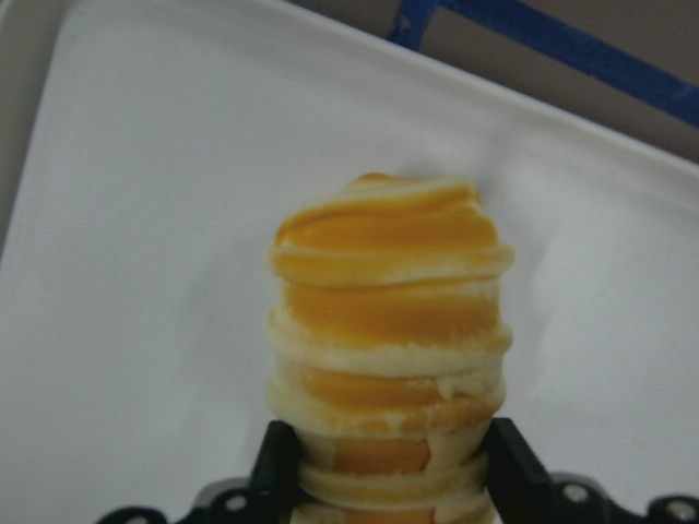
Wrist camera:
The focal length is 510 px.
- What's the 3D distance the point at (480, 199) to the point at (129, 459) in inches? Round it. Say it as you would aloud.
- six inches
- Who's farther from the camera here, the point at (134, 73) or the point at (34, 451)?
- the point at (34, 451)
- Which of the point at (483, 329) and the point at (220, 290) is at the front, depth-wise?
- the point at (483, 329)
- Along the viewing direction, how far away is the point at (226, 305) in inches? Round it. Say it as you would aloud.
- six inches
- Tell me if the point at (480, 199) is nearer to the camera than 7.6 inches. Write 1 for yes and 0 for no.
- 1
